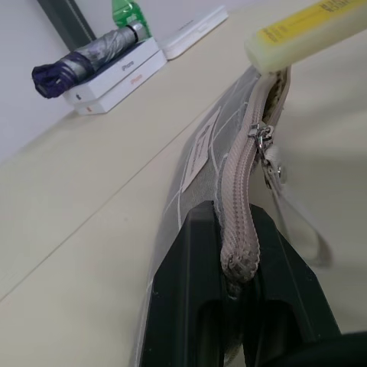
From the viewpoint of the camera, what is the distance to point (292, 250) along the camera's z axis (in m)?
0.066

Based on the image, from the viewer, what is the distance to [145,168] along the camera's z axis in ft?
0.977

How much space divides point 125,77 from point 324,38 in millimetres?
416

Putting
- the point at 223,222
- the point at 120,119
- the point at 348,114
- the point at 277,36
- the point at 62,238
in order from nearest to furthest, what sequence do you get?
the point at 223,222 → the point at 277,36 → the point at 348,114 → the point at 62,238 → the point at 120,119

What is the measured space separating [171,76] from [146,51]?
85mm

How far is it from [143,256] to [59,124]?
446 mm

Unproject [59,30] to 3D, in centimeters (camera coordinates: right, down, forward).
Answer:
(-32.8, -40.8, 80.7)

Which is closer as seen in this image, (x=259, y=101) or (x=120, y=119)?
(x=259, y=101)

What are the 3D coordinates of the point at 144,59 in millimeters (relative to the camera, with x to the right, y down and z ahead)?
(-68, -218, 533)

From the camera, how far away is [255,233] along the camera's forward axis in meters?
0.067

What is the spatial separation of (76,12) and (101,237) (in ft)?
2.512

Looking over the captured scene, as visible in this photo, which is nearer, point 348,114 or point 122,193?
point 348,114

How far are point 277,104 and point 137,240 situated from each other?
0.134 metres

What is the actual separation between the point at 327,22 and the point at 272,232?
0.125 meters

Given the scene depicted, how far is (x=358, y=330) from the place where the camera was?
0.361 ft

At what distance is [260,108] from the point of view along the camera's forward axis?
0.358 ft

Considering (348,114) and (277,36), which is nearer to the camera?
(277,36)

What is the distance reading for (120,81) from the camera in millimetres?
504

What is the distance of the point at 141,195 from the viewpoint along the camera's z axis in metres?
0.265

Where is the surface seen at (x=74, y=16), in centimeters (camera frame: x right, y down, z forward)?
(-28.4, -43.6, 79.0)

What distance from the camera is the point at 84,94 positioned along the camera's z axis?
1.592 feet

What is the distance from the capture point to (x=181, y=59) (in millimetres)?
546

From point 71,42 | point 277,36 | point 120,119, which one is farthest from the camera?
point 71,42
